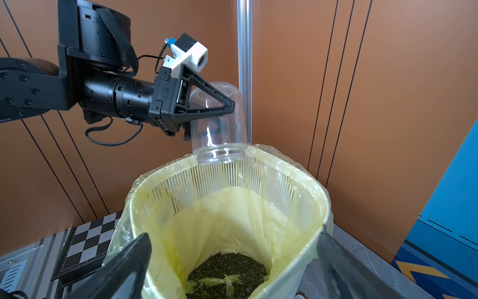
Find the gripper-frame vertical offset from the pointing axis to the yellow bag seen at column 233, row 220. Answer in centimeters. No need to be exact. down: 26 centimeters
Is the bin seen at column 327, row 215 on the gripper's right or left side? right
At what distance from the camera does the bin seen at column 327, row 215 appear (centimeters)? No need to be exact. 22 centimeters
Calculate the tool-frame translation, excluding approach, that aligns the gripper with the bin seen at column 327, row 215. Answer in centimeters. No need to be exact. right: 12 centimeters, then down: 8 centimeters
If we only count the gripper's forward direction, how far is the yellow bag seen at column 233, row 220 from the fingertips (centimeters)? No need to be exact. 24 centimeters
